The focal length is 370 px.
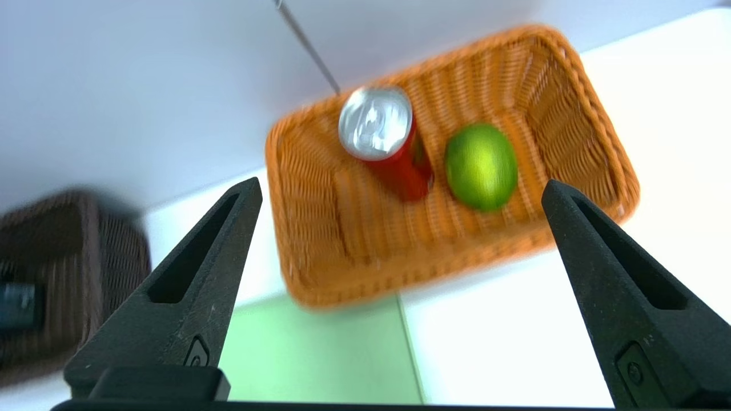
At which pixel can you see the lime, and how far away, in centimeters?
[480, 166], 32.2 centimeters

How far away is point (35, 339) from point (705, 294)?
0.770 metres

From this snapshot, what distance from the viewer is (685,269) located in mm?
321

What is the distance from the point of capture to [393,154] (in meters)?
0.263

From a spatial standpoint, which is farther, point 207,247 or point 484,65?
point 484,65

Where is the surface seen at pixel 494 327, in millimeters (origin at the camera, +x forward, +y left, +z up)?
(353, -120, -115)

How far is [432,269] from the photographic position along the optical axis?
0.296 meters

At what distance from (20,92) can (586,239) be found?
15.68 inches

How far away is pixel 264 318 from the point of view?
0.420 meters

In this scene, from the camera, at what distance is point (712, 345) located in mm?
64

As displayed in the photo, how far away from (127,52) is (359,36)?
0.179 meters

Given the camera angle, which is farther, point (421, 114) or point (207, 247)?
point (421, 114)

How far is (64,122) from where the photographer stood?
330 millimetres

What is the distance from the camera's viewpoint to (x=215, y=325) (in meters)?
0.085

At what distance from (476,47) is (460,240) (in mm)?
183

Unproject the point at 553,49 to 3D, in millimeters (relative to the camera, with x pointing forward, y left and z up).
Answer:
(318, -160, 137)

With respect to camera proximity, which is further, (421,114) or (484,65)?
(421,114)

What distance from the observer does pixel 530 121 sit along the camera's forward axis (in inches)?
14.85
